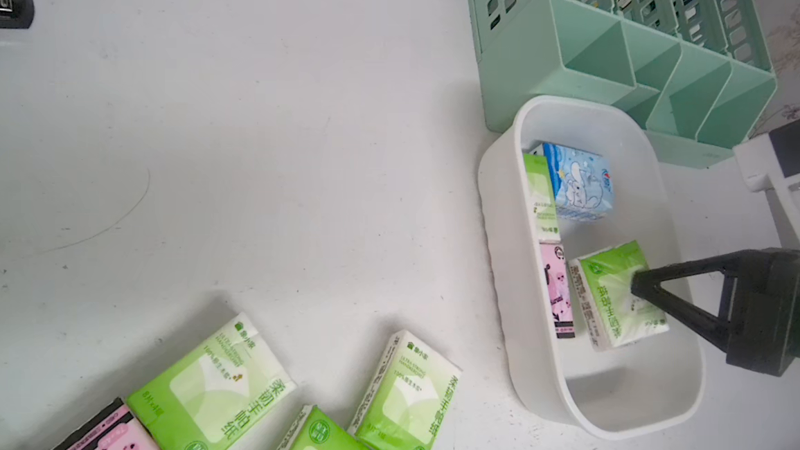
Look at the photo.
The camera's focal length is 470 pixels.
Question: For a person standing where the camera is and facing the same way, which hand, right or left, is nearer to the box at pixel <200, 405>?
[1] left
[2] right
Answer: 1

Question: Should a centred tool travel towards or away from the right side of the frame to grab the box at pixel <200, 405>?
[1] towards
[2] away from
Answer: 2

